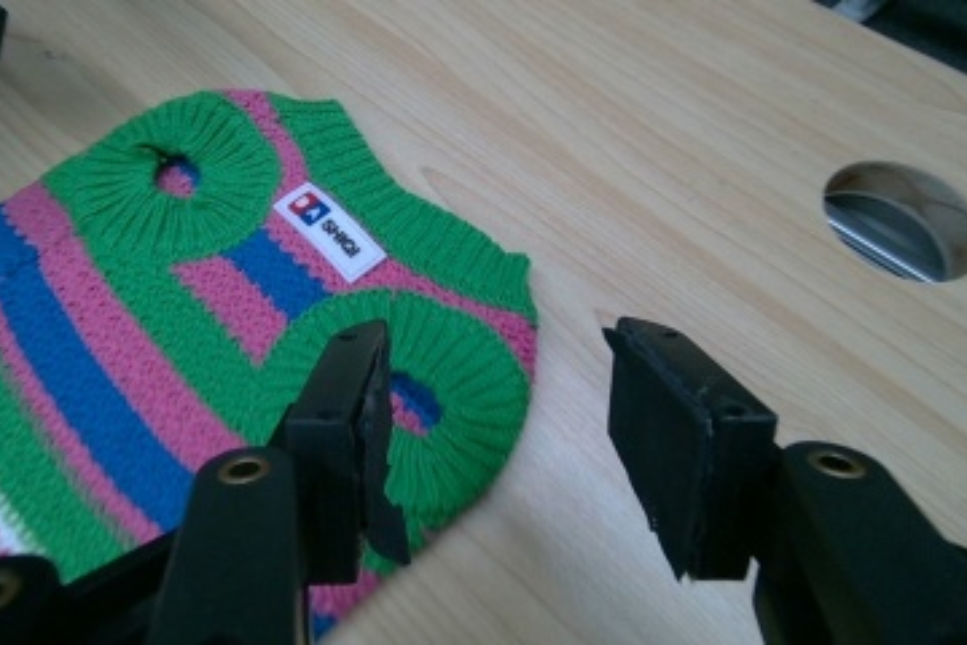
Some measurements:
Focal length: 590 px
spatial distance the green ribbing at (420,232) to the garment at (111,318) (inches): 4
